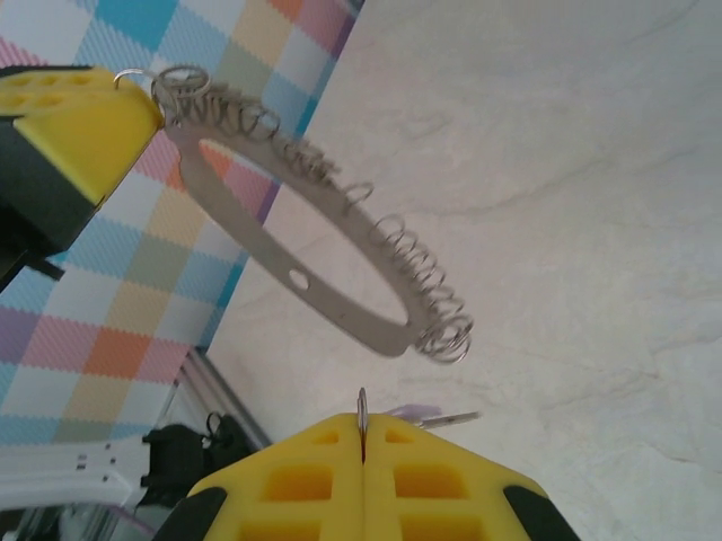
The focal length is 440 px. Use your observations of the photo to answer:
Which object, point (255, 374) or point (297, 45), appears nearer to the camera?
point (255, 374)

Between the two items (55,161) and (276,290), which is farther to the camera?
(276,290)

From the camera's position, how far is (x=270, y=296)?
69.4 centimetres

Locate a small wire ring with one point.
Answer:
[361,408]

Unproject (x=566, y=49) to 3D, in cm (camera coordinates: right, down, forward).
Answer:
(21.5, -22.7, 44.6)

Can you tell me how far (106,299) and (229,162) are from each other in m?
0.31

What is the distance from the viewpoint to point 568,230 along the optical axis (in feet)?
1.27

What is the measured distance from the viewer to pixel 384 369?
487 millimetres

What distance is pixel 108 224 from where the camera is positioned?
0.69 m

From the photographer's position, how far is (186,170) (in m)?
0.17

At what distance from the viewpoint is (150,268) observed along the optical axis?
749 millimetres

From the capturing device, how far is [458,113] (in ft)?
1.73

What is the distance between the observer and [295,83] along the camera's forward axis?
80.8 centimetres

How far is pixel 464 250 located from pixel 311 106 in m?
0.52

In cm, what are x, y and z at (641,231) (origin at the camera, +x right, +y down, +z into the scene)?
(22.4, -3.2, 34.5)

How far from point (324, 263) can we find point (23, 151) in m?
0.48

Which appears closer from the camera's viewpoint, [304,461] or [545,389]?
[304,461]

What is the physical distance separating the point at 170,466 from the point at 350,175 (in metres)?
0.44
